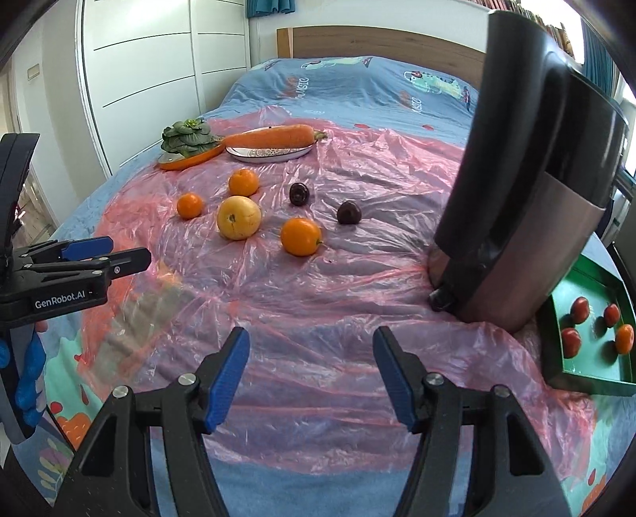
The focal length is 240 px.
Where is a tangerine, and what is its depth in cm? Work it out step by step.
Position in the image: (301, 236)
Opposite edges: (280, 237), (321, 237)
Apparent span = 321 - 280 = 41 px
Real span: about 4.2 cm
Distance from the camera = focal length * real span / apparent span = 240 * 4.2 / 41 = 24.6 cm
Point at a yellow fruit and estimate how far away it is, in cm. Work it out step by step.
Position in the image: (239, 214)
Opposite edges: (234, 240), (244, 197)
Apparent span = sqrt((244 - 234)^2 + (240 - 197)^2) = 44 px
Real span: about 5.0 cm
Distance from the camera = focal length * real span / apparent span = 240 * 5.0 / 44 = 27.3 cm
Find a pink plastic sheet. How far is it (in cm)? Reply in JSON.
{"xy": [312, 408], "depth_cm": 14.7}
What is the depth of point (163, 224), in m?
0.286
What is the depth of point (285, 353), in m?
0.175
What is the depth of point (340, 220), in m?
0.276
